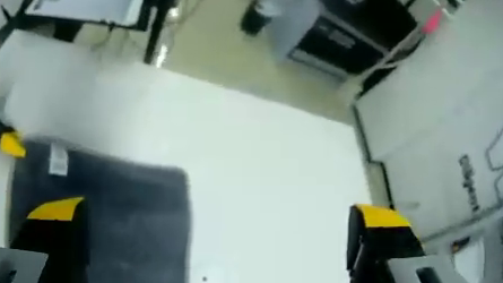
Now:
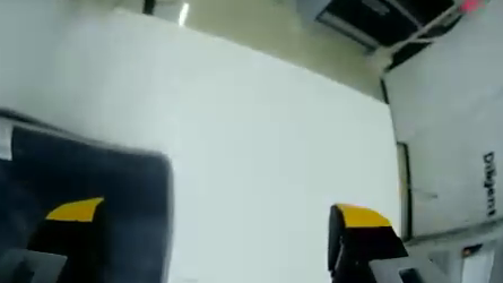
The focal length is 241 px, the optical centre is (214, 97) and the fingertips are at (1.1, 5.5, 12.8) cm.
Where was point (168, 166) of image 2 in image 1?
[186, 179]
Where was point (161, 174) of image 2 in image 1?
[180, 185]
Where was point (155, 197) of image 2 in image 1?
[177, 201]
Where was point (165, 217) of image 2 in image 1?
[185, 221]
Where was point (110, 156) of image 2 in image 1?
[138, 171]
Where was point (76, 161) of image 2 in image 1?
[113, 174]
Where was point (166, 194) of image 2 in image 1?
[185, 201]
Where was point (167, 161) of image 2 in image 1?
[185, 174]
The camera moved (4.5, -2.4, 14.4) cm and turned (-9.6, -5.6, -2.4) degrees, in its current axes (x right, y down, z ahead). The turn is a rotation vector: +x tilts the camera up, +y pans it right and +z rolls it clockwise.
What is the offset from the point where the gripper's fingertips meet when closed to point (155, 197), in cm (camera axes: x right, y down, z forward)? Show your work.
Same point in image 1: (177, 201)
Lens distortion: small
Without the rotation = (177, 201) rotated by (9.6, 5.6, 2.4) degrees = (199, 154)
Parallax in x = 199 − 155 = 44 px
Pixels from centre = 199 − 214 = -15 px
Depth = (focal length × move right − pixels from centre × move ahead) ÷ parallax = (241 × 4.5 − (-15) × 14.4) ÷ 44 = (1084.5 − (-216)) ÷ 44 = 1300.5 ÷ 44 = 29.6 cm
Right of the camera ≈ -7.9 cm
Down from the camera ≈ 13.3 cm
From the fingertips = (right, down, depth) − fingertips = (-7.9, 13.3, 29.6) − (1.1, 5.5, 12.8) = (-9.0, 7.8, 16.8) cm
Between the fingers? no
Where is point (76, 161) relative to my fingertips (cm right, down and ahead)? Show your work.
Same point in image 1: (113, 174)
Lens distortion: too large to triangulate
Depth by eye ≈ 28.5 cm
Right of the camera ≈ -19.1 cm
Down from the camera ≈ 8.8 cm
From the fingertips = (right, down, depth) − fingertips = (-19.1, 8.8, 28.5) − (1.1, 5.5, 12.8) = (-20.2, 3.3, 15.7) cm
Between the fingers? no
